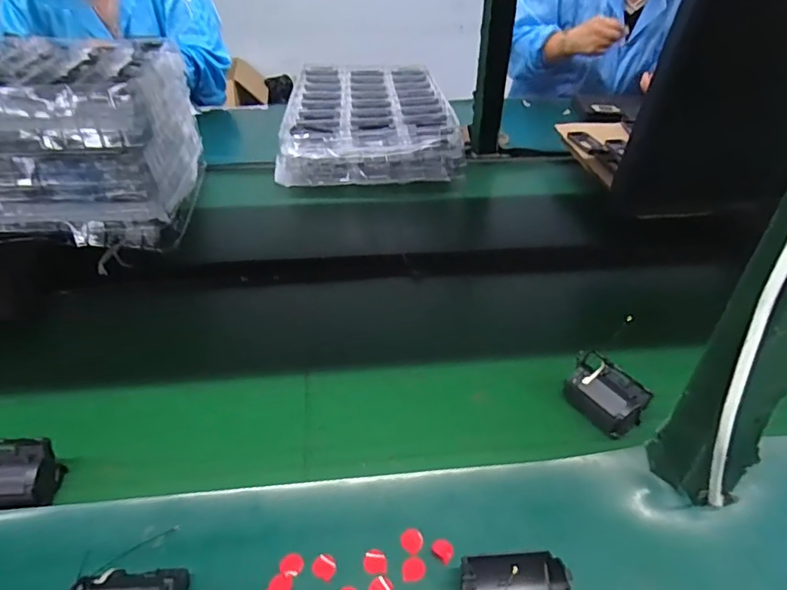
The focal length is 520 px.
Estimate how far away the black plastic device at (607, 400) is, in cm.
49.7
